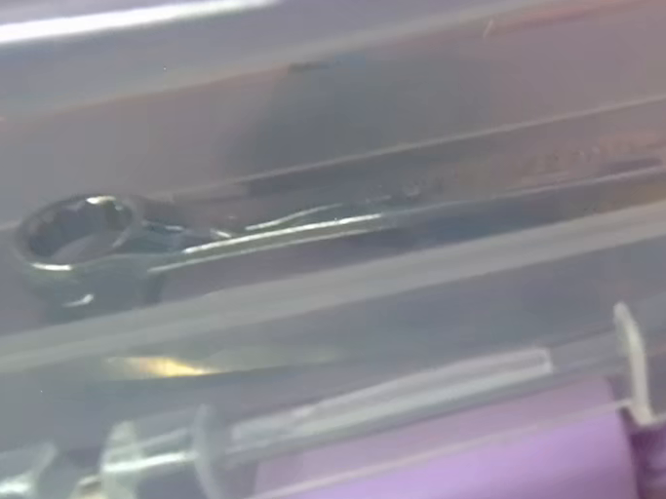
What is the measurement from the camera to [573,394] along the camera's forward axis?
7.8 centimetres

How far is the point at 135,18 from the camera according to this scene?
74mm

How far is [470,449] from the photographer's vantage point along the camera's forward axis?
0.08m

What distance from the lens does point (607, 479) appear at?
75 millimetres

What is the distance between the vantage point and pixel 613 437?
7.5 cm

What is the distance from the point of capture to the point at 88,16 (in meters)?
0.07

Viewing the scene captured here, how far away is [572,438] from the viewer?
0.250 feet

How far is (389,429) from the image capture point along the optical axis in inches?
3.24

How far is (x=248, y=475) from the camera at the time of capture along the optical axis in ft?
0.28
